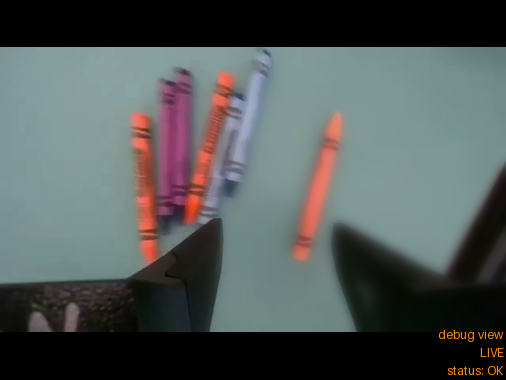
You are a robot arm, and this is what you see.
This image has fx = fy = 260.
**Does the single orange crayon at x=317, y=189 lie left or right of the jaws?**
right

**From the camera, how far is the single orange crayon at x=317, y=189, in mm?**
about 134 mm

